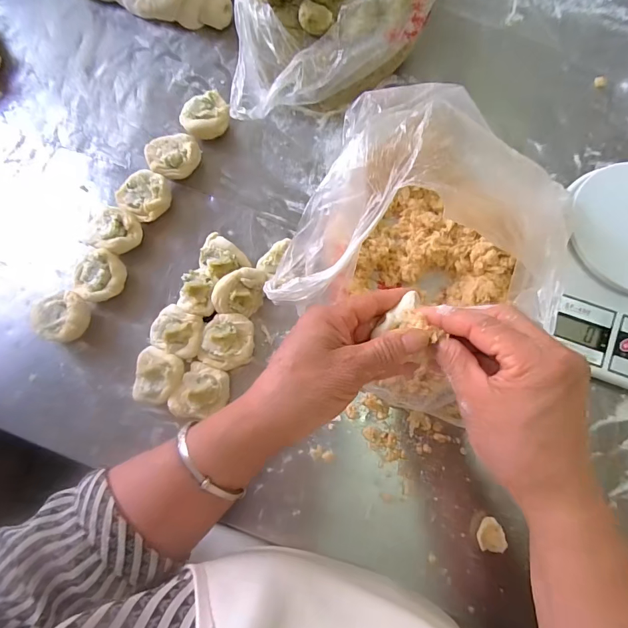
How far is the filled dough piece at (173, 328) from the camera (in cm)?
37.3
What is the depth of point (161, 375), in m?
0.347
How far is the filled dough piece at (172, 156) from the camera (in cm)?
41.2
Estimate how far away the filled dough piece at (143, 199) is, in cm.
40.2
